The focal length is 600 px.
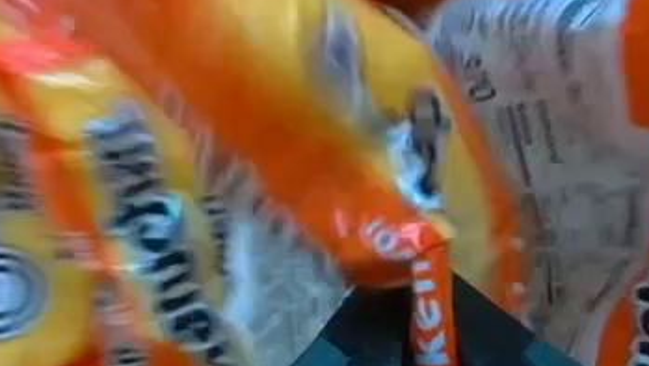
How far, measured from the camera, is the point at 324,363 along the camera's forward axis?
0.067 m

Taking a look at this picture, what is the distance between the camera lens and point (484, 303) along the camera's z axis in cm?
8.4

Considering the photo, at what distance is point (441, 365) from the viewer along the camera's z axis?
0.246 feet

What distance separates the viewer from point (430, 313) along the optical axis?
0.077 metres

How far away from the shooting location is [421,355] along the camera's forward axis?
7.7cm

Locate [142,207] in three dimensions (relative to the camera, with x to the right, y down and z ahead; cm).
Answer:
(-3.5, 0.5, 11.9)

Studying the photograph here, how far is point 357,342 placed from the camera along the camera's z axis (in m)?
0.073

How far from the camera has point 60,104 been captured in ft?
0.392

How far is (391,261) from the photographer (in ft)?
0.271

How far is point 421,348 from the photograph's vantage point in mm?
77
